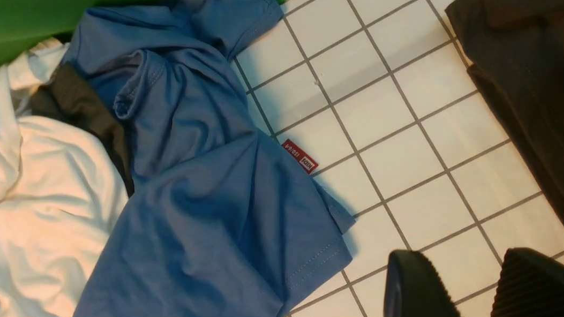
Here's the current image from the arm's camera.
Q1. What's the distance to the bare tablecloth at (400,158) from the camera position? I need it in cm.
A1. ~34.0cm

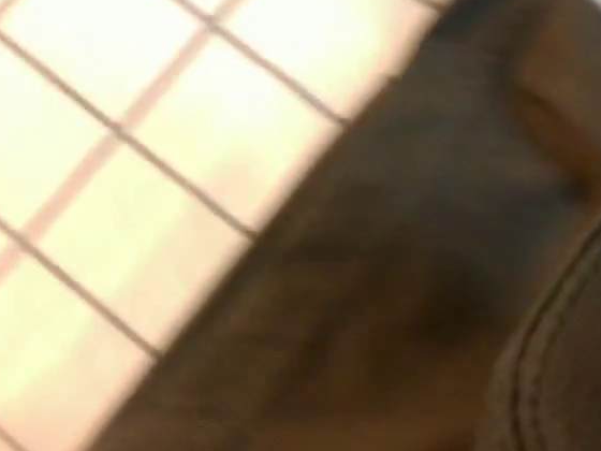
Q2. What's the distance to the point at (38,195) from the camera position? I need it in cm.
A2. ~25.7cm

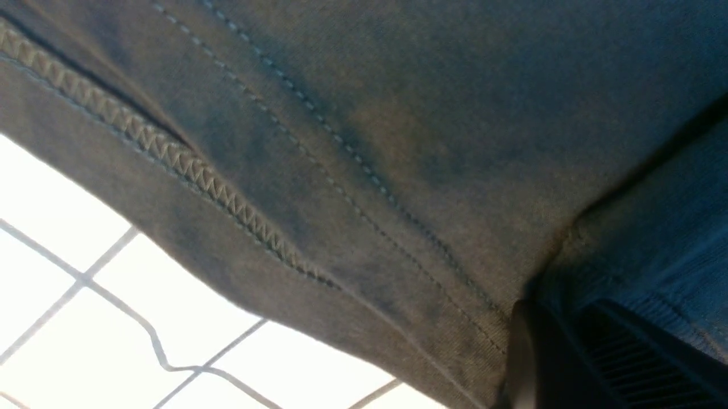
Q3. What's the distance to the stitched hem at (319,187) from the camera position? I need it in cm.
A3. ~10.3cm

